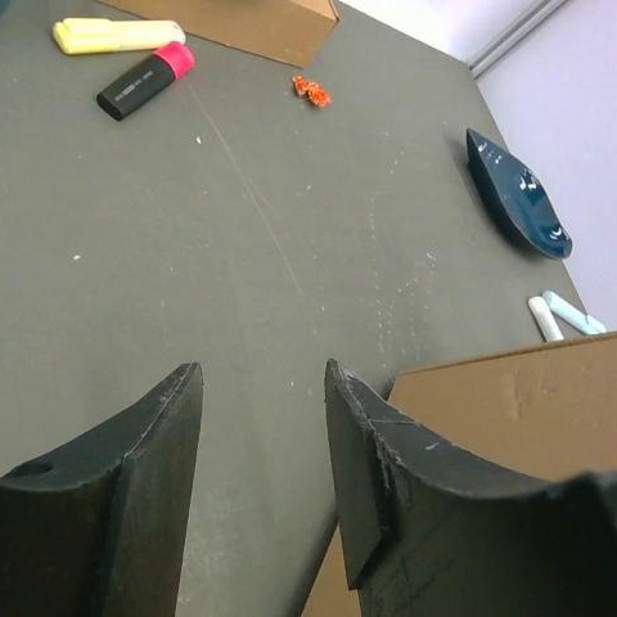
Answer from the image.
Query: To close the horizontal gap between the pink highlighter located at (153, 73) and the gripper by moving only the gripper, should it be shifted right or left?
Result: left
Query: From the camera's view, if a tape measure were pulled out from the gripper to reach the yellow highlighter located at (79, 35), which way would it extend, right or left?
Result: left
